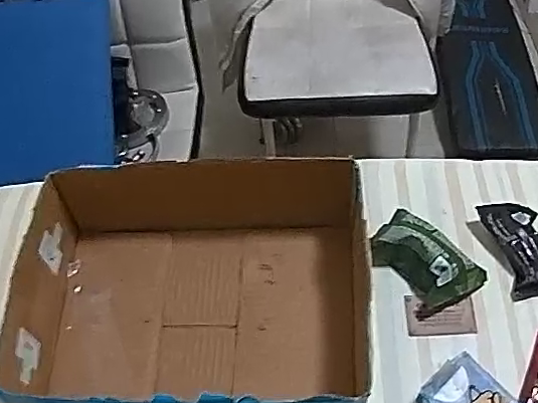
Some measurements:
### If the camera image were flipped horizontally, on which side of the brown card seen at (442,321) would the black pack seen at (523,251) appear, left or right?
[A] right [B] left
B

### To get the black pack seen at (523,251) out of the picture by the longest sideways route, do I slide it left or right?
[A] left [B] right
A

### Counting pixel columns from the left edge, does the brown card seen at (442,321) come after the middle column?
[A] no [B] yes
B

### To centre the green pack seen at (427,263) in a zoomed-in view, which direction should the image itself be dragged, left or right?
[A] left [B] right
A

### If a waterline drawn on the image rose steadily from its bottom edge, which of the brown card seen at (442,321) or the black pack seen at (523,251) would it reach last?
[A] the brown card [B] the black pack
B

